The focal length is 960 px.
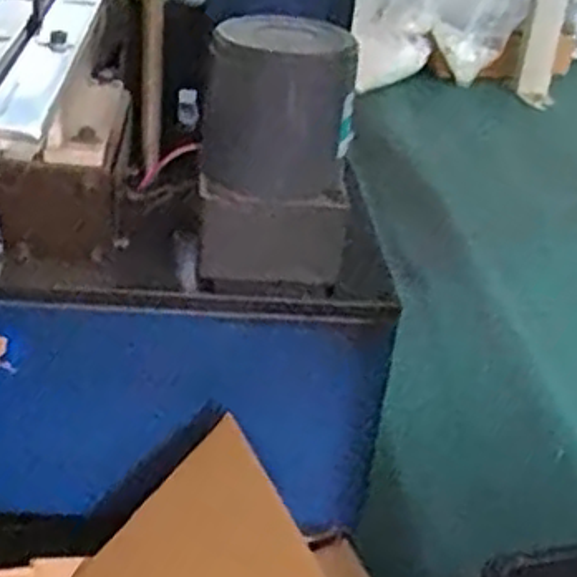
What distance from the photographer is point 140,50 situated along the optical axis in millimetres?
598

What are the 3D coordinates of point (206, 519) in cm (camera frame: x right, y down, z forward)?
(-4.2, 11.8, 49.1)

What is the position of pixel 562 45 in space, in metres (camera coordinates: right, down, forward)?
(0.518, -0.461, 1.841)

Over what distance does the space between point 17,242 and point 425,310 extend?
0.47 meters

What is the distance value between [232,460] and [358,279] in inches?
4.63

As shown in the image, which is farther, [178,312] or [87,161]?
[178,312]

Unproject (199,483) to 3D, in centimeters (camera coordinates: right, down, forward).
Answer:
(-4.6, 10.2, 50.3)

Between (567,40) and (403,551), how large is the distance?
140.7 centimetres

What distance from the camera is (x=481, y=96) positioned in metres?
1.54

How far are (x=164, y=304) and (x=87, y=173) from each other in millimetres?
89

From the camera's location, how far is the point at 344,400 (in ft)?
1.73

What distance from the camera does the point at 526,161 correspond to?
1493 millimetres

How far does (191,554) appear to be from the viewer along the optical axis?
49.0cm

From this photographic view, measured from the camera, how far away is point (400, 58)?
1638 millimetres

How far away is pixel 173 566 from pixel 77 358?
0.390 ft

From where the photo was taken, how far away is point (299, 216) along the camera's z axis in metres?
0.51

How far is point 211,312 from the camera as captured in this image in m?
0.51

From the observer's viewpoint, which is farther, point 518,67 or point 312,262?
point 518,67

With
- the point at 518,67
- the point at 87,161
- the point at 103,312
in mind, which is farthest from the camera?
the point at 518,67

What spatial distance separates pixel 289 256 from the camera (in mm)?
519

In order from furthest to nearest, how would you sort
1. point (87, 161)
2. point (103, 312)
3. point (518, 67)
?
point (518, 67), point (103, 312), point (87, 161)
